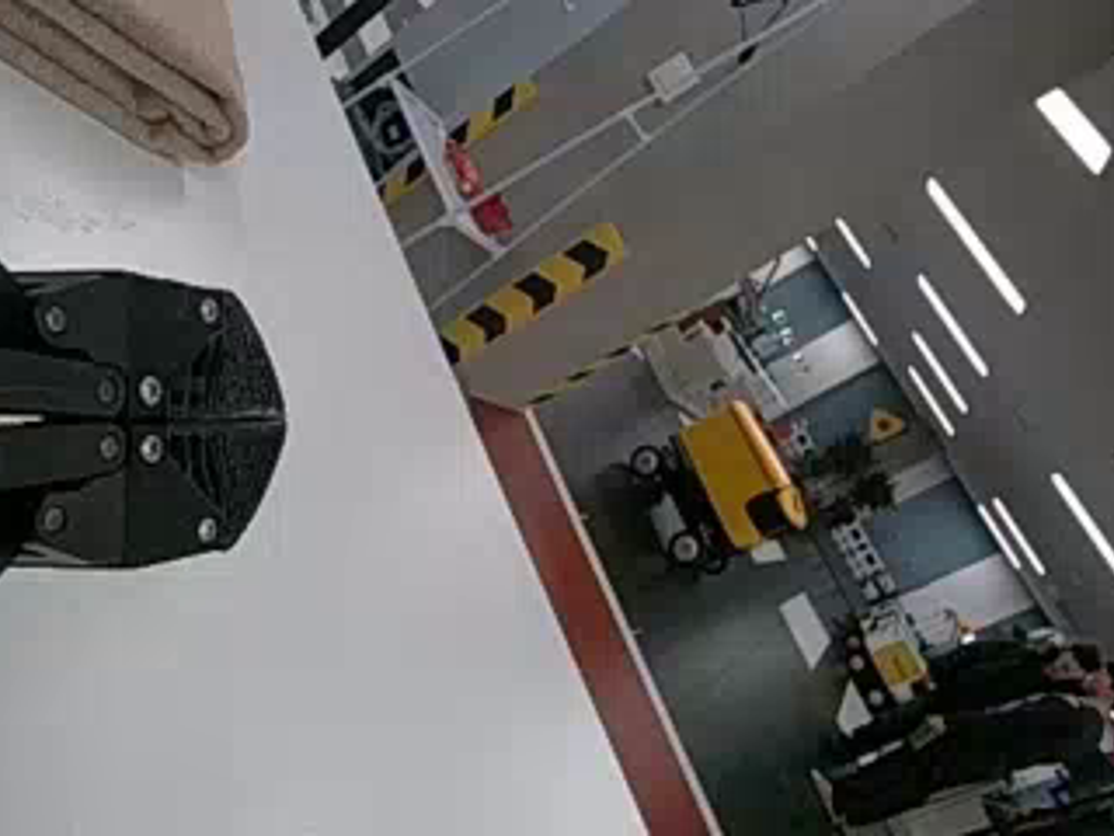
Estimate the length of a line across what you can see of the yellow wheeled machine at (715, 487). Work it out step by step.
Physical size ≈ 72.5 cm
Edges: (686, 429), (747, 550)
Size in pixels = √((747 − 686)² + (550 − 429)²) = 136 px
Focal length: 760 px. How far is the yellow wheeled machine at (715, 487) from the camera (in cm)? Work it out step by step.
Depth = focal length × physical size ÷ size in pixels = 760 × 72.5 ÷ 136 = 405.1 cm
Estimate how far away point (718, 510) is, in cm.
402.9
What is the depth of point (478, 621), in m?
0.45
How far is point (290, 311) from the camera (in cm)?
44.6
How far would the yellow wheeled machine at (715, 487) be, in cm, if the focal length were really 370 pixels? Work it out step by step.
Depth = focal length × physical size ÷ size in pixels = 370 × 72.5 ÷ 136 = 197.2 cm
